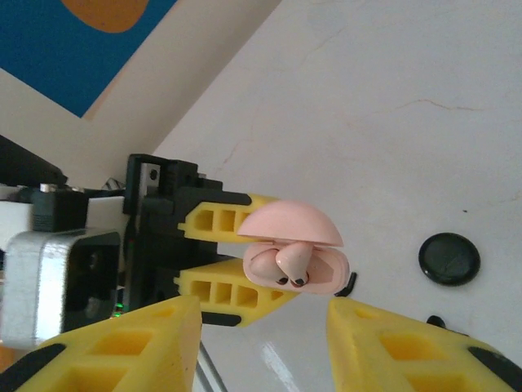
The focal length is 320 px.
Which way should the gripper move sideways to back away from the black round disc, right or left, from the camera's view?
left
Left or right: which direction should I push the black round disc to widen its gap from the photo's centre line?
right
